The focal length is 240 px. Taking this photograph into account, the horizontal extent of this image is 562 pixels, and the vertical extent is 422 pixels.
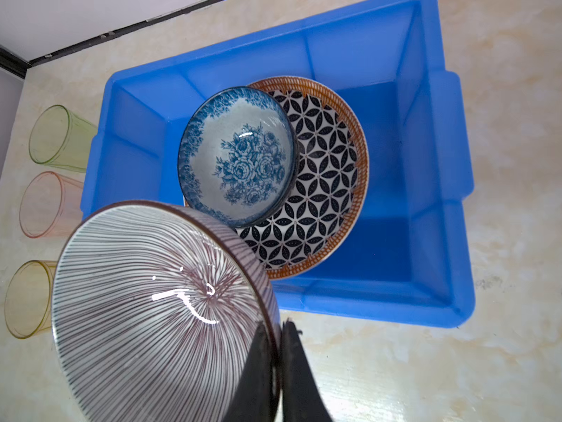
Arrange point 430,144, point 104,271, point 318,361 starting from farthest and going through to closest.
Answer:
point 318,361 > point 430,144 > point 104,271

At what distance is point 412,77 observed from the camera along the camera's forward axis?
0.215m

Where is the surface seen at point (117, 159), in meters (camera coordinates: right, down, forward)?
(-0.206, -0.061, 0.290)

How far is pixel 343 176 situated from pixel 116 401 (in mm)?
223

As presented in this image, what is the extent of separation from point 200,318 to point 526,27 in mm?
405

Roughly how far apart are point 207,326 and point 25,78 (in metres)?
0.777

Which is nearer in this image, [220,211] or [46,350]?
[220,211]

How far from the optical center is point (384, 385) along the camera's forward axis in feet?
0.791

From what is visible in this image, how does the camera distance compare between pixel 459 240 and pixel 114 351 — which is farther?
pixel 459 240

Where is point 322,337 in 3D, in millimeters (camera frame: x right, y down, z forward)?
(45, 128, 264)

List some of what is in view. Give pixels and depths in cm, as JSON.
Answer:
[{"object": "striped bowl", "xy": [152, 310], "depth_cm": 14.0}, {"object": "floral bowl", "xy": [236, 157], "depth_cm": 24.1}, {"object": "green tumbler", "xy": [57, 139], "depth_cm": 31.9}]

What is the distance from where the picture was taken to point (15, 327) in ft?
0.925

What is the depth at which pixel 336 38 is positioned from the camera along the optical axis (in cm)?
22.3

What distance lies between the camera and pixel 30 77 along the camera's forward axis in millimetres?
532

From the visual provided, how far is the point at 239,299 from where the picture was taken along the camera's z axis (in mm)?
136

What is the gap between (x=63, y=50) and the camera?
0.524 meters

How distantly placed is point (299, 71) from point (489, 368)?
32.6 cm

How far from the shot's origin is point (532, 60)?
0.793 ft
